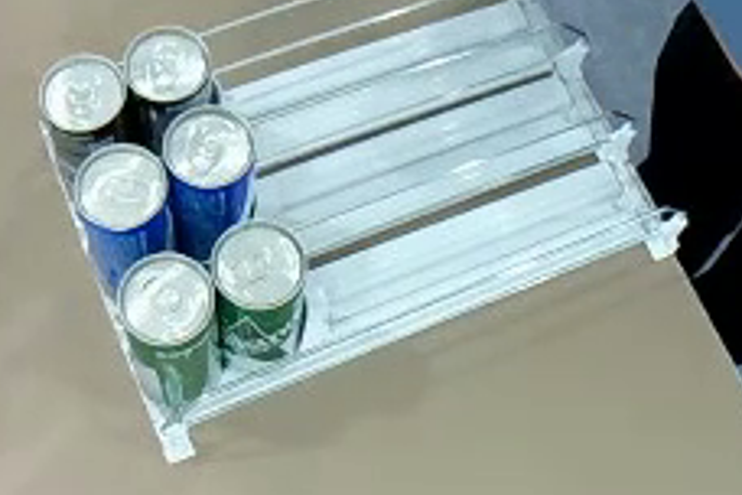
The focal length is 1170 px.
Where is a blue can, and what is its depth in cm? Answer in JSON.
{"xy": [118, 193], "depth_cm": 61.4}
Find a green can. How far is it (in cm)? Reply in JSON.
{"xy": [161, 297], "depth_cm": 59.8}
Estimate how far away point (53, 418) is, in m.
0.70
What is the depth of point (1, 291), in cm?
72.2
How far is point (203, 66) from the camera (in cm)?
67.1
